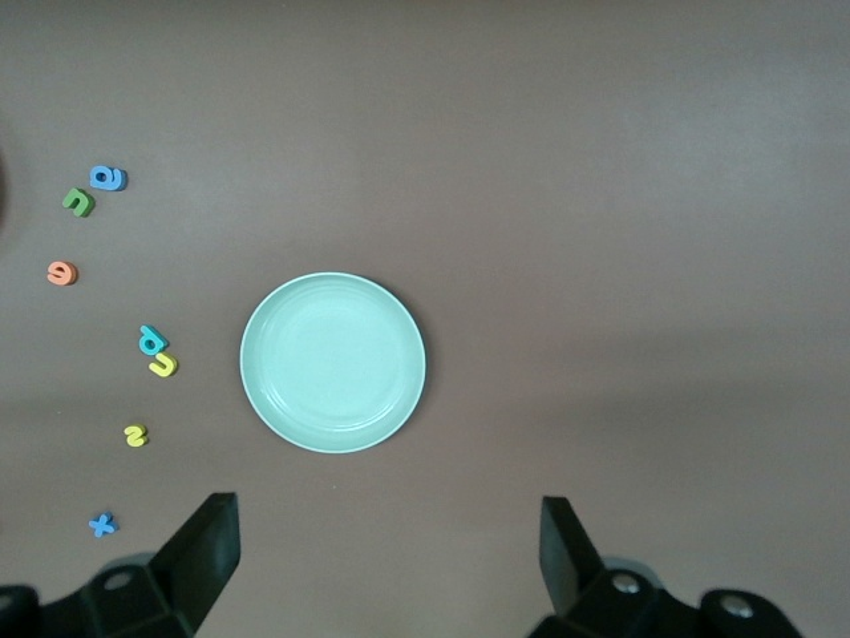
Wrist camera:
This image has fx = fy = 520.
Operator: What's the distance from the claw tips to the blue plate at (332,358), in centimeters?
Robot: approx. 41.6 cm
